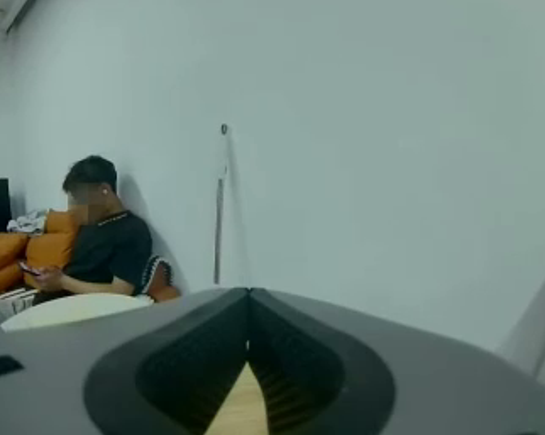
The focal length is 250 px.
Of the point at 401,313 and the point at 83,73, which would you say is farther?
the point at 83,73

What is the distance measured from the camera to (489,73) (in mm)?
447

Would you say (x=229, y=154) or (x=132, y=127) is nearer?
(x=229, y=154)

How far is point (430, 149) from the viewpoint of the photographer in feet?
1.82

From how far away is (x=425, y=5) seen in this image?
1.494 feet

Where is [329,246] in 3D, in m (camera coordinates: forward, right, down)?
(0.721, 0.158, 0.082)

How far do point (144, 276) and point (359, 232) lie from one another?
77.6cm

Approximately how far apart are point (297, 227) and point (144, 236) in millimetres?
600

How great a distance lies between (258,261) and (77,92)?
4.401 feet

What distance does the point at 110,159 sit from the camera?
104.2 centimetres

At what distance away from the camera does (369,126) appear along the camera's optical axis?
0.60m

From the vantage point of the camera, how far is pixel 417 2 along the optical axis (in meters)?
0.46

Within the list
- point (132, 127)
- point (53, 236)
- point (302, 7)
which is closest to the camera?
point (302, 7)

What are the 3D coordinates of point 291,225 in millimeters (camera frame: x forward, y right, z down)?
(752, 57, 25)

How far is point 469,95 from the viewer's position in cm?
48.4

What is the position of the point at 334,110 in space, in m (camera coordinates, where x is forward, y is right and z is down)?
(0.623, 0.165, -0.274)

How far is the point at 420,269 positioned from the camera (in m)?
0.64

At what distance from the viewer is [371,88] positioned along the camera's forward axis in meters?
0.57

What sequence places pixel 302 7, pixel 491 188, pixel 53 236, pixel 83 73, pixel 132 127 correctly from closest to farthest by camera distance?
1. pixel 491 188
2. pixel 302 7
3. pixel 132 127
4. pixel 83 73
5. pixel 53 236

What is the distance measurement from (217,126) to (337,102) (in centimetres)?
38.5

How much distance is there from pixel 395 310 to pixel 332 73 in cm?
67.2

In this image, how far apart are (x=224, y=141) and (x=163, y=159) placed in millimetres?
291

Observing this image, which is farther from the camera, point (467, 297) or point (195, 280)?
point (195, 280)
